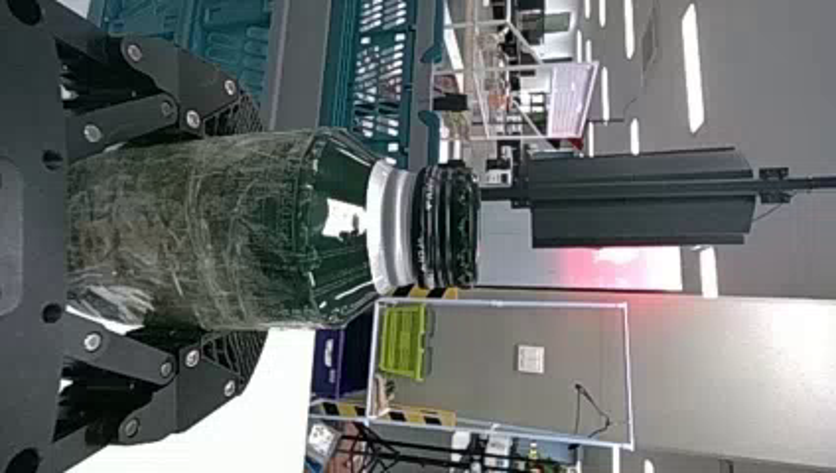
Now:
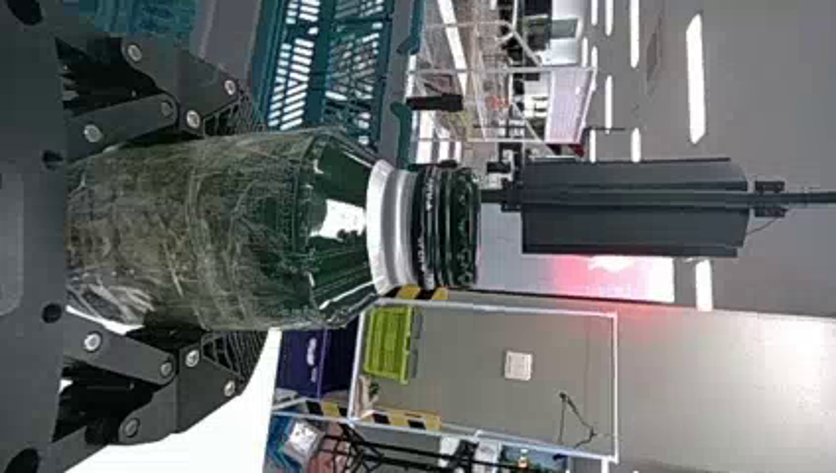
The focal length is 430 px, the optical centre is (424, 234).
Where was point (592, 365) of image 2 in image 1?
[604, 356]
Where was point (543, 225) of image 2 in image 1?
[552, 220]
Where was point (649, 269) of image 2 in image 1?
[655, 259]
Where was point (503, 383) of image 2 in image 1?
[517, 377]
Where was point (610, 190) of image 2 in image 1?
[617, 183]
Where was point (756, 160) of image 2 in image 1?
[756, 147]
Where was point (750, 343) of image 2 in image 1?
[758, 328]
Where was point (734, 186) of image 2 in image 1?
[739, 174]
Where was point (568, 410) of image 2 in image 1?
[584, 401]
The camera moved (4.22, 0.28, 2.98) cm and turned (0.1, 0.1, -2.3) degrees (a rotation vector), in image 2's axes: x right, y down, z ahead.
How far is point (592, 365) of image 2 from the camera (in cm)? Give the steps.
Same point in image 1: (604, 356)
Lens distortion: small
Without the rotation = (604, 356) rotated by (-0.1, -0.1, 2.3) degrees = (598, 364)
Shift in x = 598 − 592 = 6 px, too small to triangulate
Depth ≈ 200.2 cm
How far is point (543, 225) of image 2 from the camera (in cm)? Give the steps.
Same point in image 1: (552, 220)
Lens distortion: small
Without the rotation = (552, 220) rotated by (-0.1, -0.1, 2.3) degrees = (552, 226)
Shift in x = 552 − 543 = 9 px, too small to triangulate
Depth ≈ 150.6 cm
